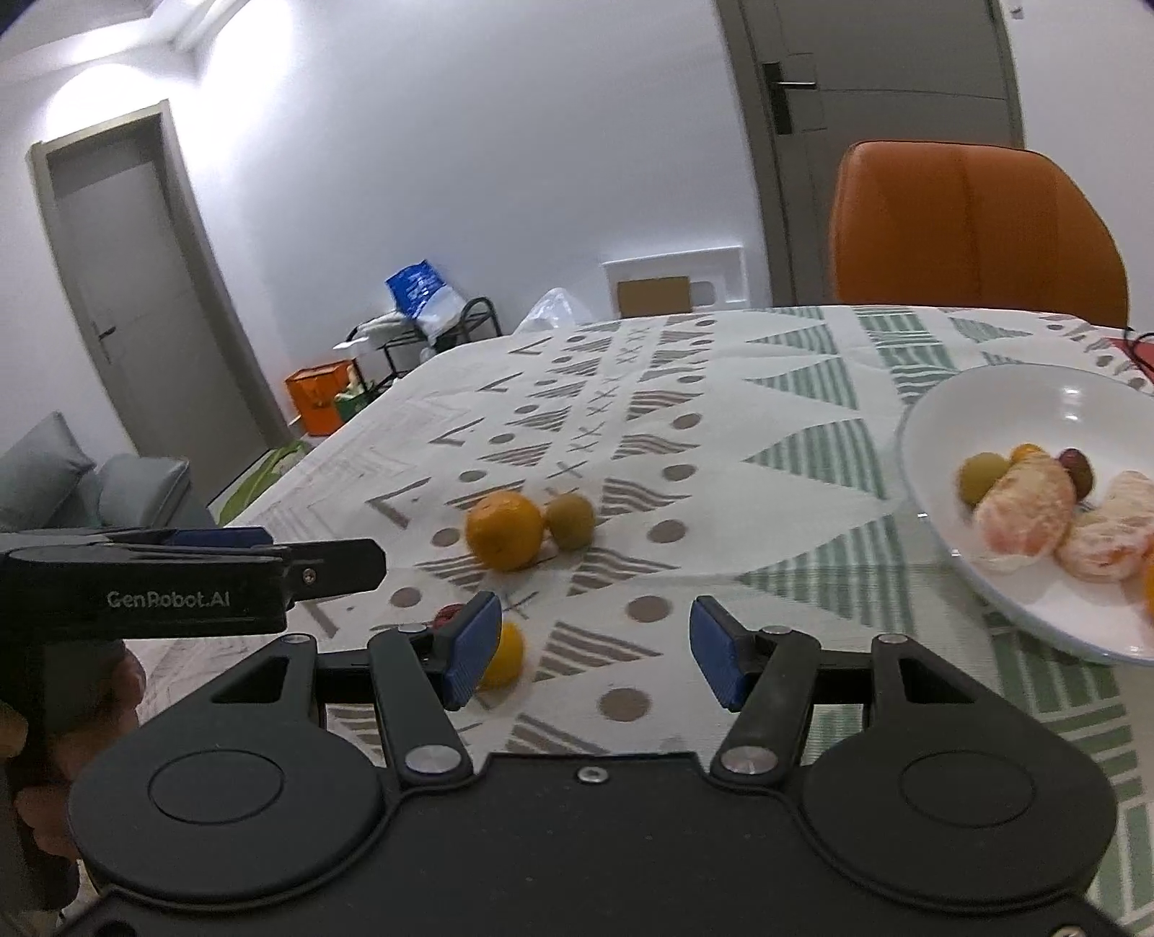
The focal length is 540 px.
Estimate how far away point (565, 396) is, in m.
0.41
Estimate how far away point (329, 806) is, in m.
0.04
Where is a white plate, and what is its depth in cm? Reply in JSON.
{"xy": [995, 408], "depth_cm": 22.7}
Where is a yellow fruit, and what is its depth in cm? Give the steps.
Location: (570, 518)
Edge pixels: (559, 496), (584, 546)
Apparent span = √((584 − 559)² + (546 − 496)²) = 56 px
Physical span ≈ 2.7 cm
Depth = focal length × physical span ÷ apparent span = 540 × 2.7 ÷ 56 = 26.0 cm
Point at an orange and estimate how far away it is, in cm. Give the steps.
Location: (503, 525)
Edge pixels: (504, 491), (504, 571)
Apparent span = 571 − 491 = 80 px
Physical span ≈ 3.8 cm
Depth = focal length × physical span ÷ apparent span = 540 × 3.8 ÷ 80 = 25.6 cm
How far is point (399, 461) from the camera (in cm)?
38.8
